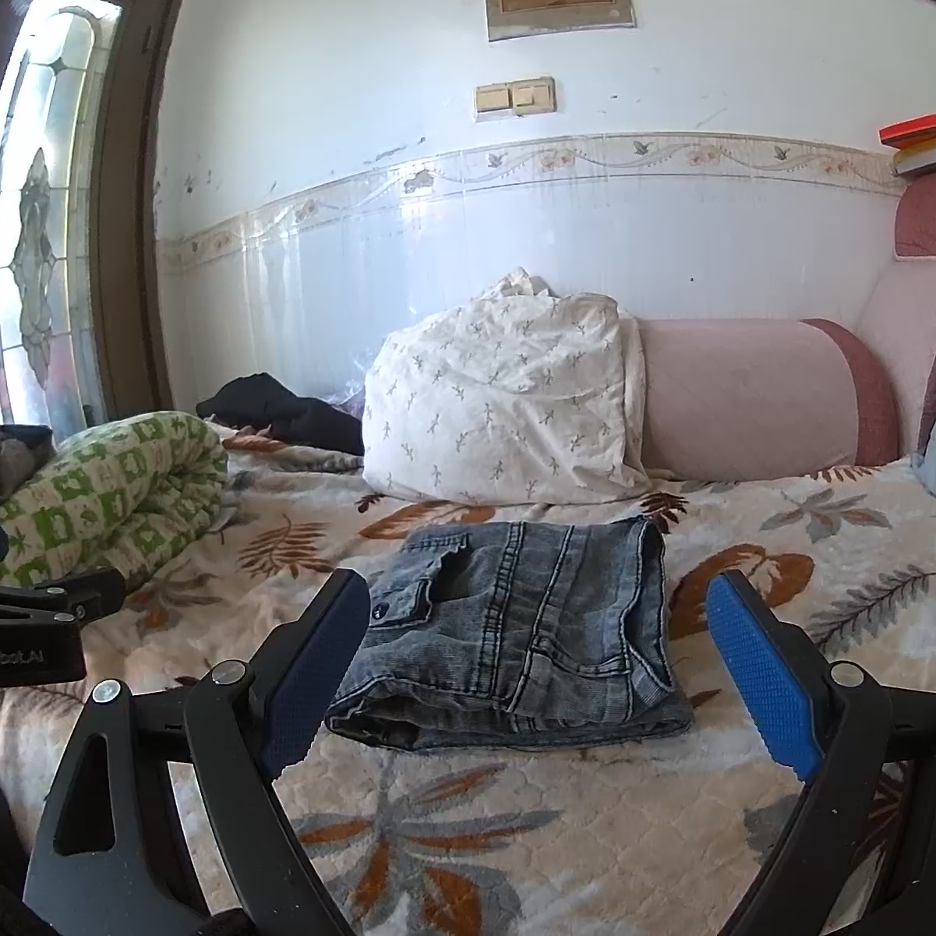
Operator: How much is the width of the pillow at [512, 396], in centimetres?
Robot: about 39.6 centimeters
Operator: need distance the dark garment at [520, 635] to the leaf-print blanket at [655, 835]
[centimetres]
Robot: about 14.2 centimeters
